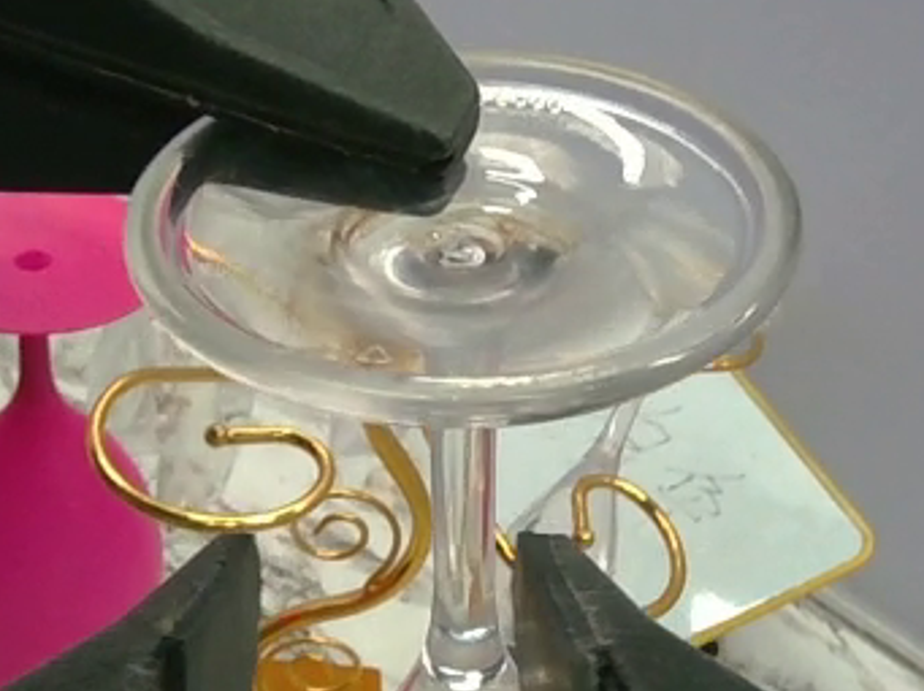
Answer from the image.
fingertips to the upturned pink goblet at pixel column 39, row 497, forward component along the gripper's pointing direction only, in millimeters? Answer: 109mm
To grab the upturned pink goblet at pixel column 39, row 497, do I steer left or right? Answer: left
